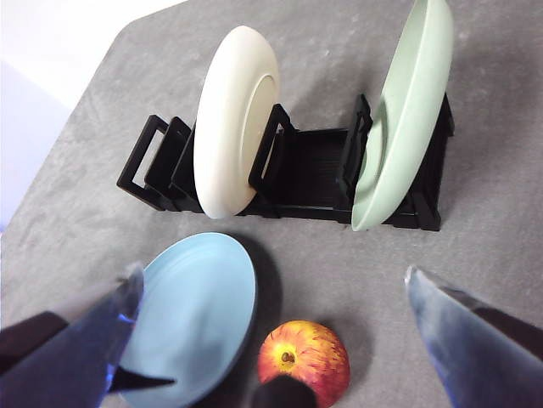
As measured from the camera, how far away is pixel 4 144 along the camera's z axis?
1327 mm

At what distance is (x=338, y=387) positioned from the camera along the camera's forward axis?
0.302 m

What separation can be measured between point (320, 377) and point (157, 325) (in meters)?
0.248

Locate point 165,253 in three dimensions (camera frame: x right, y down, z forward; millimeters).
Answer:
(-144, 65, 491)

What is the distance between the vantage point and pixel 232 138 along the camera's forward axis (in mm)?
333

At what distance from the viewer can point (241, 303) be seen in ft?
1.382

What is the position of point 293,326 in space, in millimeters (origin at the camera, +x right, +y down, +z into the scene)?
(13, 102, 316)

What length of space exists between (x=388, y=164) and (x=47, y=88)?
1514mm

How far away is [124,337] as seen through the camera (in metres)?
0.114

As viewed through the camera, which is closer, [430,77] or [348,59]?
[430,77]

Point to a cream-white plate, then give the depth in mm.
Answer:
(233,119), 326 mm

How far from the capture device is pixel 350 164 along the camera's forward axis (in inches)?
14.69

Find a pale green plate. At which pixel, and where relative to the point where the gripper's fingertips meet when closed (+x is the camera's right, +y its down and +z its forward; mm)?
[407, 111], offset (77, -80, 95)

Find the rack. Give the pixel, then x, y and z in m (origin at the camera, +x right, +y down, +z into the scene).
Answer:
(310, 174), at (0.038, -0.034, 0.456)

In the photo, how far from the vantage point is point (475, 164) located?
1.200 ft

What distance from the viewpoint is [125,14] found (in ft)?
3.176

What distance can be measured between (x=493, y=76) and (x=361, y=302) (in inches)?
10.58

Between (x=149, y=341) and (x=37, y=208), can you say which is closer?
(x=149, y=341)

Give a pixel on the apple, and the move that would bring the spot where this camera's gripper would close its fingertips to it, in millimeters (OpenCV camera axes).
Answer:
[305,352], offset (22, 90, 165)

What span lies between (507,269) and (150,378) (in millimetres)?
370

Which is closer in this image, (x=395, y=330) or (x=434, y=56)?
(x=434, y=56)
